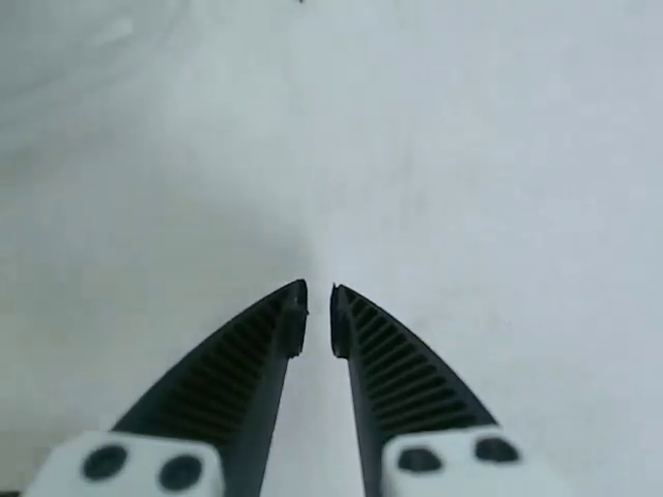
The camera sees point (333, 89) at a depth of 6 inches.
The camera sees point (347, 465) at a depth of 7 inches.
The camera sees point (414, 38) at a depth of 6 inches.
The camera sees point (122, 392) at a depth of 7 inches.
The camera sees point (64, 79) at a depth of 6 inches.
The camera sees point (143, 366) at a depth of 6 inches.
